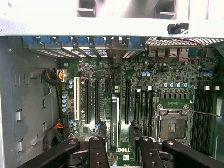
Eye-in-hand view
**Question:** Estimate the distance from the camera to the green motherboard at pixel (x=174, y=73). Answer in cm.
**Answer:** 27.9 cm.

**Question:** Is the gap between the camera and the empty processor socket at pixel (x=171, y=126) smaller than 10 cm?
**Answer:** Nope.

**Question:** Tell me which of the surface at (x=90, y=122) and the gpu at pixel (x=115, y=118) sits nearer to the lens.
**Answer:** The gpu at pixel (x=115, y=118).

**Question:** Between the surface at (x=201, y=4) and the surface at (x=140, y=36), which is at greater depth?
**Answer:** The surface at (x=201, y=4).

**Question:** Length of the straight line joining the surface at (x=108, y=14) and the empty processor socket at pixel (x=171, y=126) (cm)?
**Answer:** 26.8 cm.

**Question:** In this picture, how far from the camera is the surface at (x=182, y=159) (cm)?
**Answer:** 8.7 cm.

